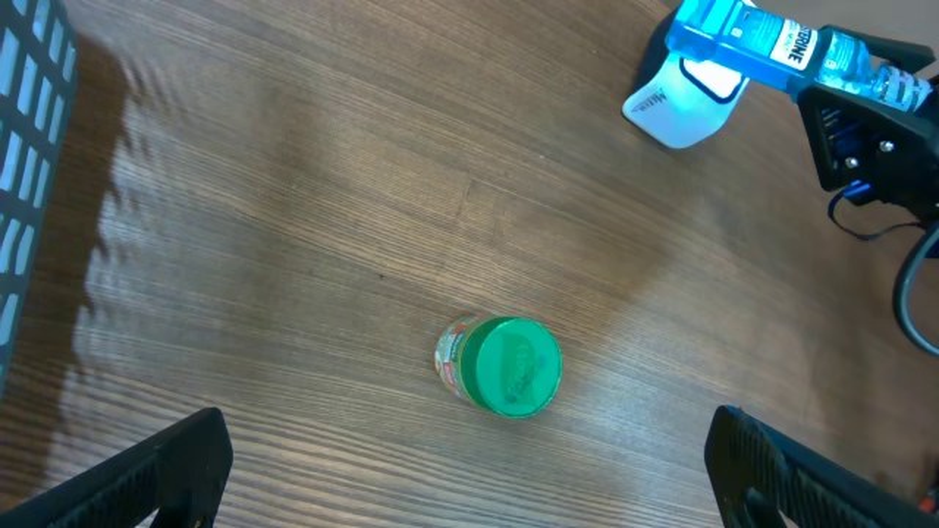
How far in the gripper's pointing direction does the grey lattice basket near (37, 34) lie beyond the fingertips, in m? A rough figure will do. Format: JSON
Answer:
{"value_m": 0.17}
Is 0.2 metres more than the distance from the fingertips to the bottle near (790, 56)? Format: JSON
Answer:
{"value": false}
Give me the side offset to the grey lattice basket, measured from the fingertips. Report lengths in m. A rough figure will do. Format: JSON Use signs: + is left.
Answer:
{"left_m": 0.20}
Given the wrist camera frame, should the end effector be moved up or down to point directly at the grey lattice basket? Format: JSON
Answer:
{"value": "up"}
